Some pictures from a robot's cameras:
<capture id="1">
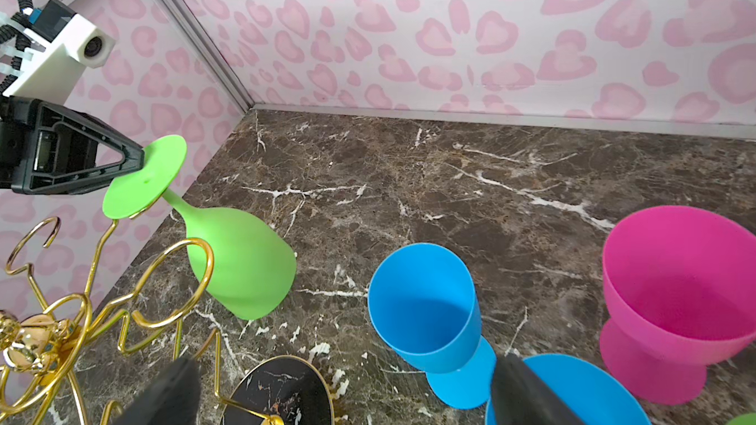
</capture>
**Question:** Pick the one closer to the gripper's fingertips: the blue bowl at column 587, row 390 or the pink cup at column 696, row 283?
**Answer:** blue bowl

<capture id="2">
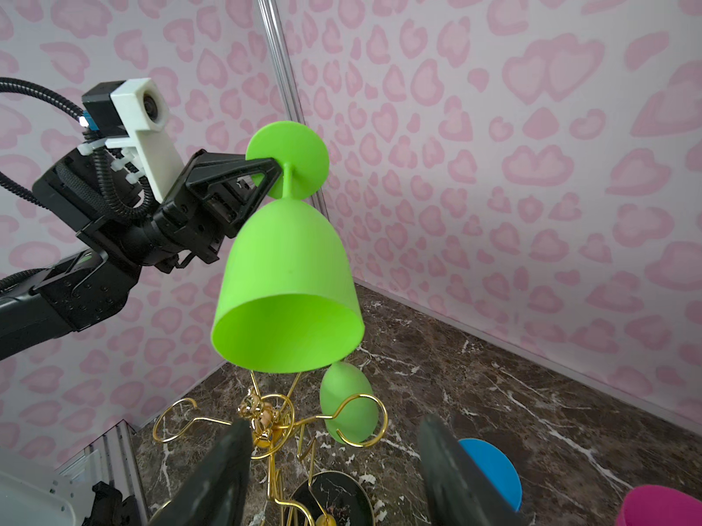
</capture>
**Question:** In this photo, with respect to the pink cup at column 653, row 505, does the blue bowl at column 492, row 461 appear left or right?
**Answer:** left

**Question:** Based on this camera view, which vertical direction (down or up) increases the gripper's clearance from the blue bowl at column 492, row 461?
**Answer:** up

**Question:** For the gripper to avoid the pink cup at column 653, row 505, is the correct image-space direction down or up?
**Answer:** up

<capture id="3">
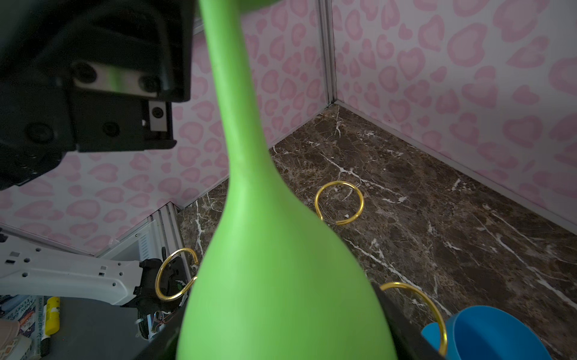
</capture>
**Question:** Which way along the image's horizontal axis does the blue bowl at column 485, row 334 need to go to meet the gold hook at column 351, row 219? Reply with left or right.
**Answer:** left

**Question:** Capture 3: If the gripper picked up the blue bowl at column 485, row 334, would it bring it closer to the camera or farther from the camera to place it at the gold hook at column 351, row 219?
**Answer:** farther

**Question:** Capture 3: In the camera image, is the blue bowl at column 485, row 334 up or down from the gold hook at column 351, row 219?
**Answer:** down

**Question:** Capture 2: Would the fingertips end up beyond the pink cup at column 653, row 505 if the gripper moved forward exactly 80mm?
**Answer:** No

